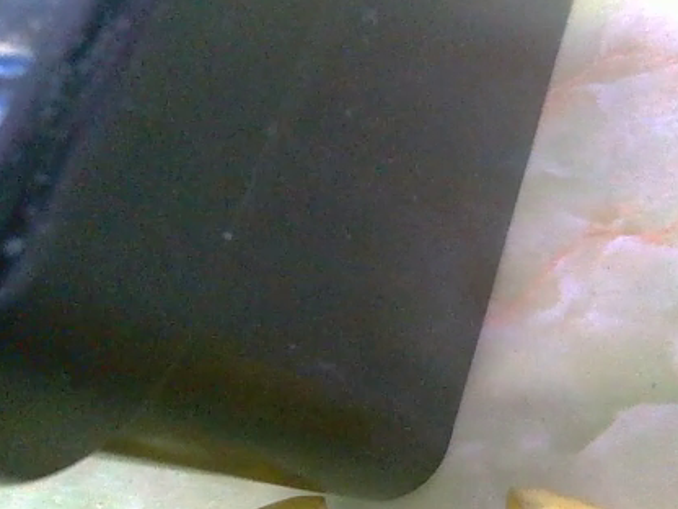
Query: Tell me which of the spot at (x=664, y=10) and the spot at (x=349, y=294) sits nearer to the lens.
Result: spot at (x=349, y=294)
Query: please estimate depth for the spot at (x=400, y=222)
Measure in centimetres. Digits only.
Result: 7.5
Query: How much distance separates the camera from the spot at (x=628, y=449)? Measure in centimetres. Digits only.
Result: 9.0
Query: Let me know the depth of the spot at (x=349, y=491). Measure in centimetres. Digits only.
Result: 9.1
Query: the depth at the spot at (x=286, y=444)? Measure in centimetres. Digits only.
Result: 6.7
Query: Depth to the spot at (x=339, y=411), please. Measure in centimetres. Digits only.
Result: 7.0
